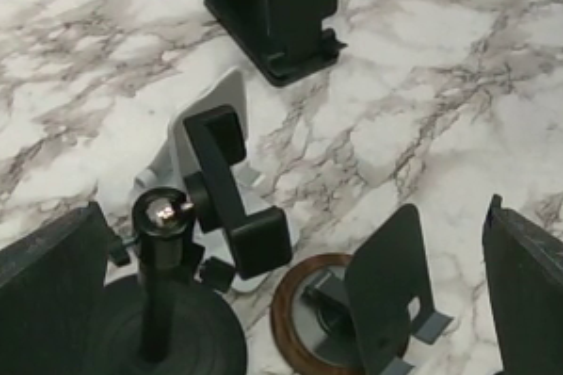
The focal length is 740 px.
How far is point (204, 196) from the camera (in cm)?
30.8
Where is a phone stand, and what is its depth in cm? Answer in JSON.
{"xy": [360, 300], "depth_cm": 40.6}
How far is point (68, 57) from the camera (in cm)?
57.4
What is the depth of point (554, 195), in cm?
59.3
